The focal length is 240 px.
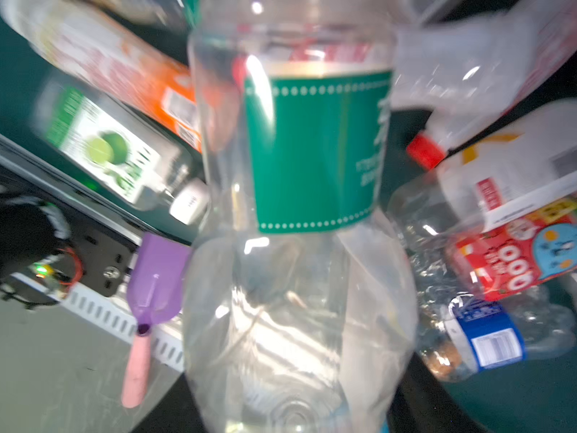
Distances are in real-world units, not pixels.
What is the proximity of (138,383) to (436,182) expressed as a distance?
370 mm

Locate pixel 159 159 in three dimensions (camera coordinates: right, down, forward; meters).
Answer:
(-0.105, -0.045, 0.201)

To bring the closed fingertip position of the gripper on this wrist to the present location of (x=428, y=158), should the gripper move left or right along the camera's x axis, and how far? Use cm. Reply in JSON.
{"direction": "right", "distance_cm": 11.9}

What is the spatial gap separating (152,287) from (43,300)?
0.143 meters

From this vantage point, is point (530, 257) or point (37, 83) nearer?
point (530, 257)

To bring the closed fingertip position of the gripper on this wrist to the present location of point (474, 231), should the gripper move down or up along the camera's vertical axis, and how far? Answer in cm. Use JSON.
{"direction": "up", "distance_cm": 3.4}

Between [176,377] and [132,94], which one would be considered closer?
[176,377]

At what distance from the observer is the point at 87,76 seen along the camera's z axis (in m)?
0.176

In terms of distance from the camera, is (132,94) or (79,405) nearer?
(132,94)

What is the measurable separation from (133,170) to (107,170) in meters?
0.021

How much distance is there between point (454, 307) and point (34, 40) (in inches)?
15.77

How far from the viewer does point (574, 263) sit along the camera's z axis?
0.179 m

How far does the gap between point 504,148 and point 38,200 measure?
16.40 inches

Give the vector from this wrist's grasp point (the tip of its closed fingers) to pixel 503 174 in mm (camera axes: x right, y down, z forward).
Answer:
(147, -72, 64)

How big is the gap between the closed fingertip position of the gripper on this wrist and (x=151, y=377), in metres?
0.317

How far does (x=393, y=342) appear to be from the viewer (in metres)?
0.065

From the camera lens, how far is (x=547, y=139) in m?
0.154

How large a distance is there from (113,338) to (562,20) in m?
0.493

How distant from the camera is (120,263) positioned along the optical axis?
264mm

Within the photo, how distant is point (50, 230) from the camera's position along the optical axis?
244 mm

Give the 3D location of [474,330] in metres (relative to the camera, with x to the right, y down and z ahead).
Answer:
(0.162, 0.092, 0.212)

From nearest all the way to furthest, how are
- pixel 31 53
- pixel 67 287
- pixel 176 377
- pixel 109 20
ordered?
pixel 176 377 → pixel 109 20 → pixel 31 53 → pixel 67 287

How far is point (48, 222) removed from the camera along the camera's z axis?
246 mm

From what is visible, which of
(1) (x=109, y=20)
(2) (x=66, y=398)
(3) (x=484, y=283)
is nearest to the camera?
(1) (x=109, y=20)

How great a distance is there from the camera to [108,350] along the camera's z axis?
317 mm

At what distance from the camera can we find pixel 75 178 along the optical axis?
25.9 centimetres

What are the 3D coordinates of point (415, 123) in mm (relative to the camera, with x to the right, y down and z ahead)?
(116, -80, 213)
